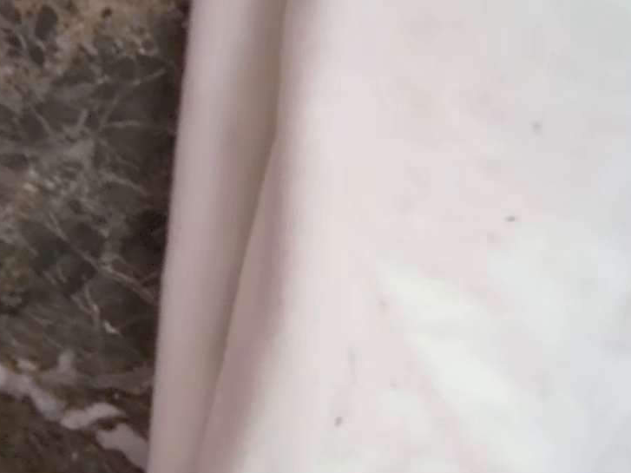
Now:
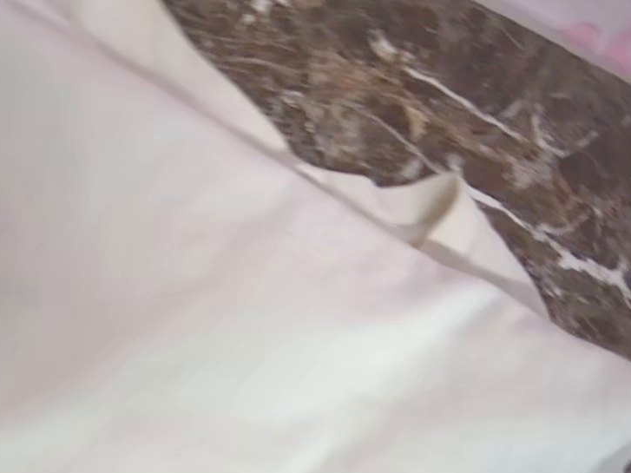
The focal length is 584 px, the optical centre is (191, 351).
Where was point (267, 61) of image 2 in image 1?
out of view
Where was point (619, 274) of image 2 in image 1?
out of view
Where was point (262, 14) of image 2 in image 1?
out of view
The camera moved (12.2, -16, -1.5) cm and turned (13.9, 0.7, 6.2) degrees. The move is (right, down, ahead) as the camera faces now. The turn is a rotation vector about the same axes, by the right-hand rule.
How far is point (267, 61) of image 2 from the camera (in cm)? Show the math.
In image 1: out of view, so can't triangulate
Estimated depth ≈ 24.9 cm
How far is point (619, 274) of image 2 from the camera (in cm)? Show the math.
In image 1: out of view, so can't triangulate
Estimated depth ≈ 33.1 cm
